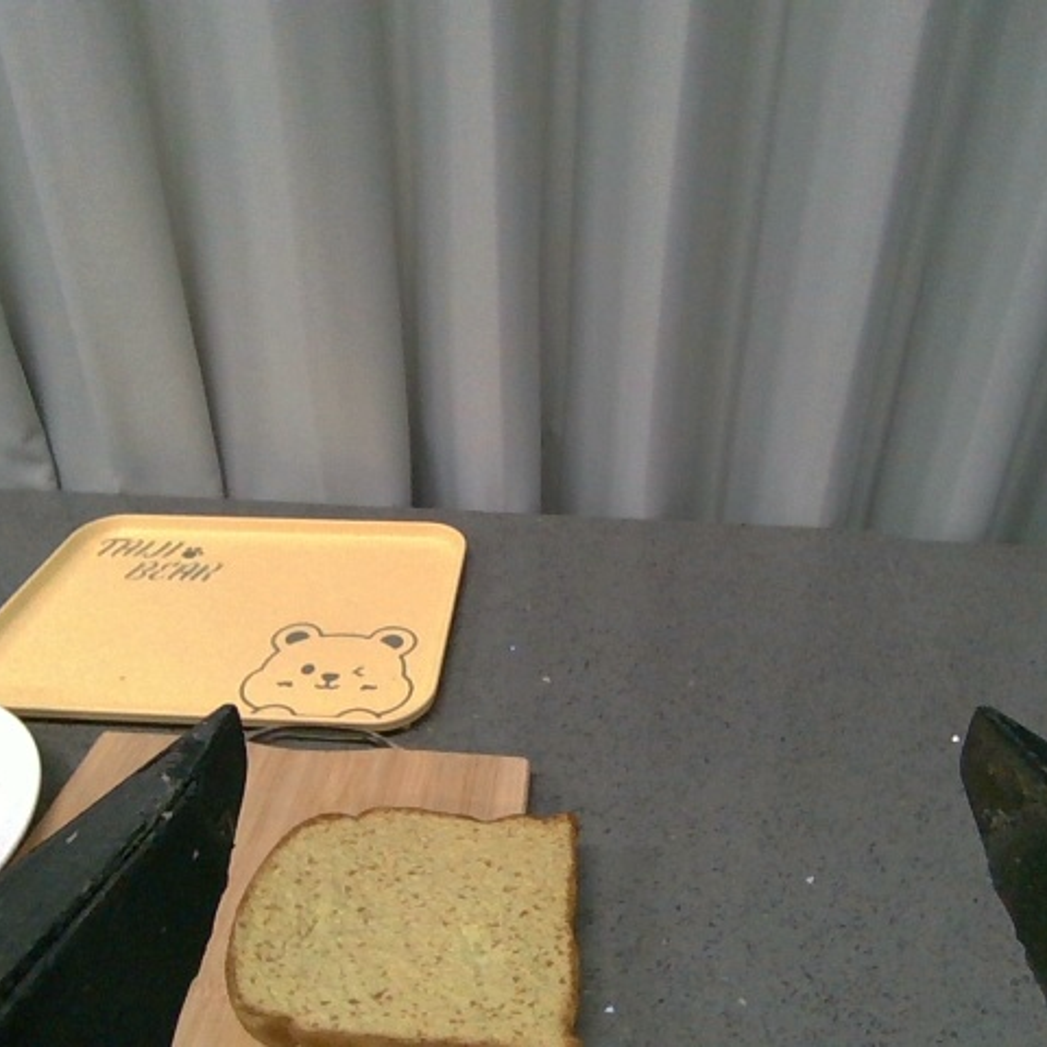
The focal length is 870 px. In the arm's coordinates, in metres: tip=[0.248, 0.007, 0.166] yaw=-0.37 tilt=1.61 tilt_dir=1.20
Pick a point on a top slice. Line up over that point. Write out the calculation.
Top slice: pixel (406, 928)
Where the gripper would land: below the image
Error right in the image ≈ -0.062 m
Error up in the image ≈ 0.167 m
Image right, in the arm's axes = (cos(yaw), sin(yaw)) = (cos(-0.37), sin(-0.37)) = (0.932, -0.362)
Image up, in the arm's axes = (-sin(yaw), cos(yaw)) = (0.362, 0.932)
Move = error right · image right + error up · image up = -0.062 · (0.932, -0.362) + 0.167 · (0.362, 0.932) = (0.003, 0.178) m
Target = tip + move = (0.248, 0.007) + (0.003, 0.178) = (0.251, 0.185) m
Distance to move = √(0.003² + 0.178²) = 0.178 m
Already lined up (within 0.02 m)? 0.178 ≥ 0.02, so no
